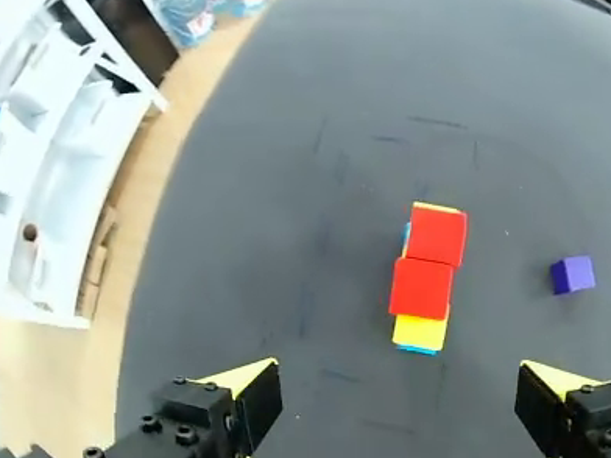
Depth comparison between the purple cube seen at (x=572, y=274) and the red cubes seen at (x=426, y=265): which is farther? -> the purple cube
Which of point (x=287, y=84) or point (x=144, y=102) is the shorter distance from the camera? -> point (x=287, y=84)
Camera distance of point (x=566, y=419)? -> about 0.053 meters
From where this photo was taken, how far away is point (x=368, y=331)? -> about 0.271 meters
Which is at a greater distance from the camera, point (x=253, y=218) or point (x=349, y=274)? -> point (x=253, y=218)
Please report the distance between the lens and point (x=407, y=186). -> about 0.300 meters
